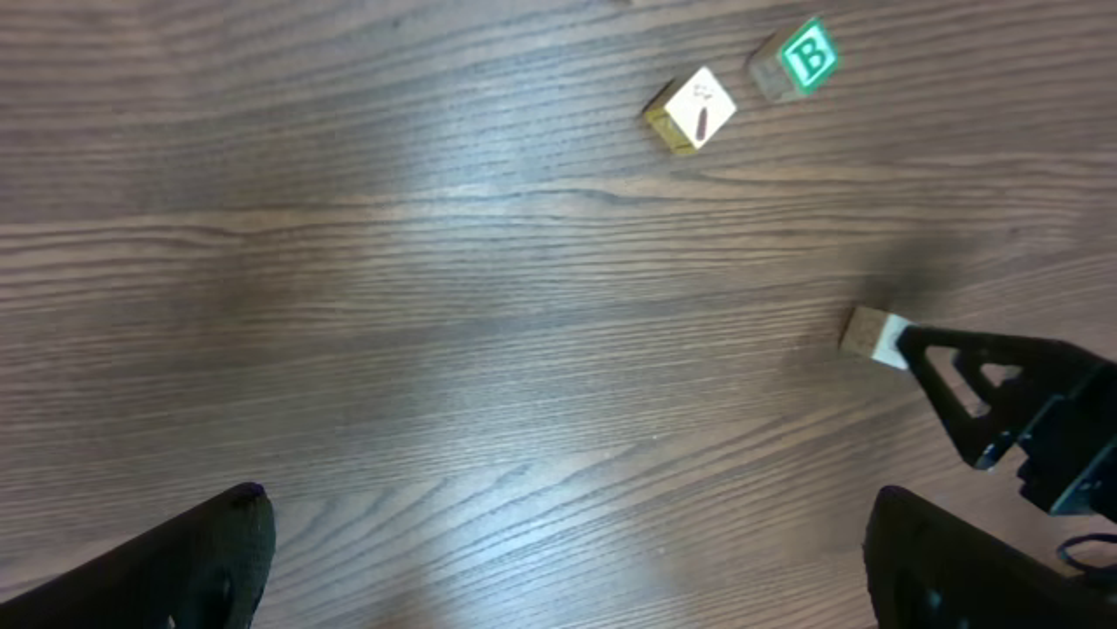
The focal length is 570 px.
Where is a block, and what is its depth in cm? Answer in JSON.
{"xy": [692, 107], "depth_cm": 29.1}
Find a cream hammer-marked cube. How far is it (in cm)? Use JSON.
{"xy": [875, 329], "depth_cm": 35.7}
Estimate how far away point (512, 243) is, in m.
0.312
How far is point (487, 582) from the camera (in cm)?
35.2
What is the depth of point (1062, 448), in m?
0.239
